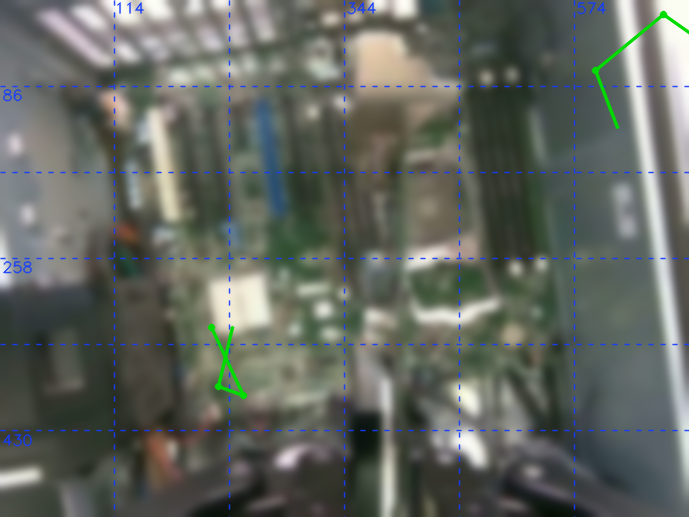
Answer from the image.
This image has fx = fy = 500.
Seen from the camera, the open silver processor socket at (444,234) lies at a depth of 39.1 cm.
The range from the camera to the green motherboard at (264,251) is 39.1 cm.
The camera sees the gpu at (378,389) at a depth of 13.7 cm.
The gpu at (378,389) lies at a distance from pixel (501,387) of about 30.9 cm.
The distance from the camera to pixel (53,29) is 31.3 cm.
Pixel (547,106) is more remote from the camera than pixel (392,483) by 24.0 cm.
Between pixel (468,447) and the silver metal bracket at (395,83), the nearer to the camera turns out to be the silver metal bracket at (395,83).
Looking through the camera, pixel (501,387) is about 41.1 cm away.
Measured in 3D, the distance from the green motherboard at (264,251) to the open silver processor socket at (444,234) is 14.3 cm.
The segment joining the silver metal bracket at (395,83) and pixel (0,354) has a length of 23.6 cm.
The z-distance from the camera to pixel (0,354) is 24.1 cm.
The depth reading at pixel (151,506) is 8.5 cm.
